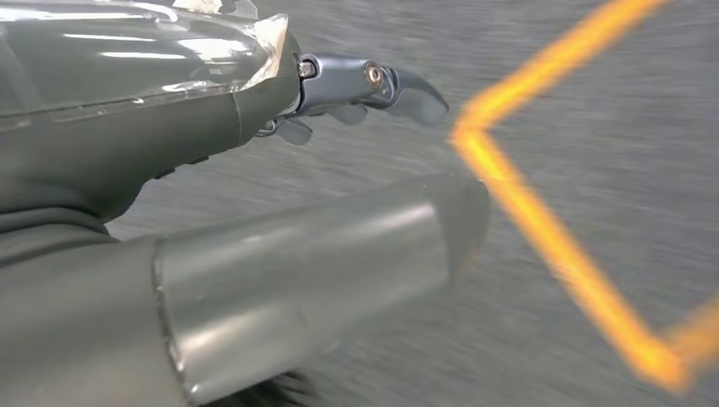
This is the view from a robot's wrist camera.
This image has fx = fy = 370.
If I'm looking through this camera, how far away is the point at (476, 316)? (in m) about 0.302 metres
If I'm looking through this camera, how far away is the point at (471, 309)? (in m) about 0.302 metres
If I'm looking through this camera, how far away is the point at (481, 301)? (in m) about 0.301 metres
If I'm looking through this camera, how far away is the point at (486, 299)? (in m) about 0.301 metres
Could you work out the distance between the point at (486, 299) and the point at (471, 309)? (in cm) about 1.4 centimetres
